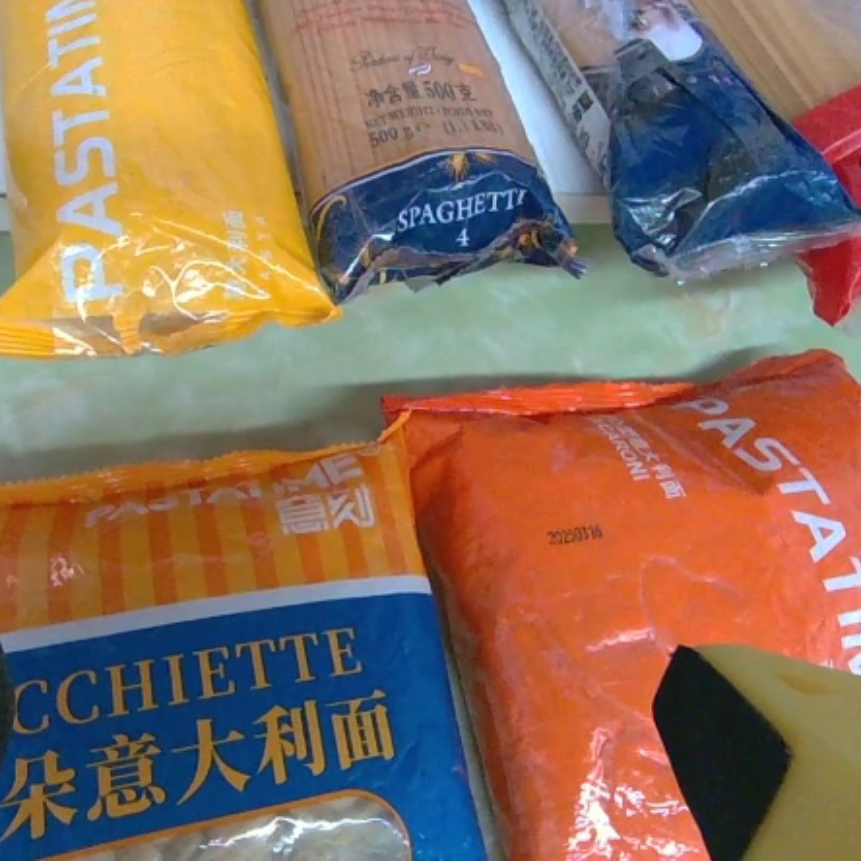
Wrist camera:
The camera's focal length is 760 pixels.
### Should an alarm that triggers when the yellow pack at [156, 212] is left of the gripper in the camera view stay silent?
No.

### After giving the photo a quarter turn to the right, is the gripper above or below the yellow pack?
Below.

